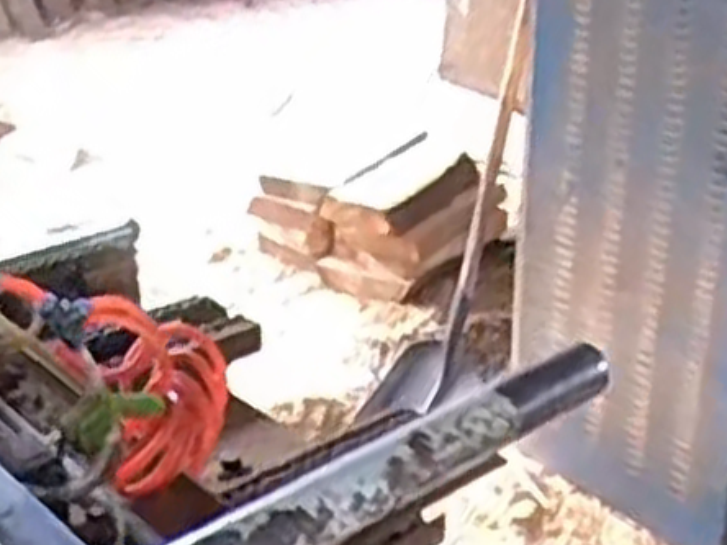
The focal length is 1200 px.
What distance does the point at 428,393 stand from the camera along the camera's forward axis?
2.82 metres

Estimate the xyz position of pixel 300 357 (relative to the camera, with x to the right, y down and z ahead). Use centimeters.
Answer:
(-14.6, 19.7, 278.6)

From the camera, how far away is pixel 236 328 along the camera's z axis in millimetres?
1453

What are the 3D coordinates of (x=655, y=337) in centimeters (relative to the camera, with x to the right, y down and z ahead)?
(51.8, 11.6, 213.6)

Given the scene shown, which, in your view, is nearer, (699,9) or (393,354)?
(699,9)

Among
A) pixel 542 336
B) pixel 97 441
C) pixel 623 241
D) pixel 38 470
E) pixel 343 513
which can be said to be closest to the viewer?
pixel 343 513

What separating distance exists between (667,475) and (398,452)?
1.55m

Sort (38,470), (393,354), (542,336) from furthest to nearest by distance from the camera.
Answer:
(393,354) > (542,336) > (38,470)

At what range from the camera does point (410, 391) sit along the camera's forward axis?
281.4cm

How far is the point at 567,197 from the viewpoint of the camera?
7.014 ft

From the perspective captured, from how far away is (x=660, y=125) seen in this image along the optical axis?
1.95 meters

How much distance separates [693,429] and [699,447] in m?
0.04

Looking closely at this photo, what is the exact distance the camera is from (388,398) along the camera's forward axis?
2.77 m

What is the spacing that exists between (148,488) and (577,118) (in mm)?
1212

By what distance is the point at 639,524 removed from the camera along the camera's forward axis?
2305mm

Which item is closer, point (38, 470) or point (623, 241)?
point (38, 470)

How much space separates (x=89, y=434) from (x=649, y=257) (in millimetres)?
1346

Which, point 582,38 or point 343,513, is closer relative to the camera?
point 343,513

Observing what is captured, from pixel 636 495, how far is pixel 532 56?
84.9cm

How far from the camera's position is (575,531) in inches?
92.33

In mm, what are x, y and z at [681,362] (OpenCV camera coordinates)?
(561, 159, 2124)

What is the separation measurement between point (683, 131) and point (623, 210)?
7.19 inches

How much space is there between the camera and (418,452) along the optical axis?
2.682ft
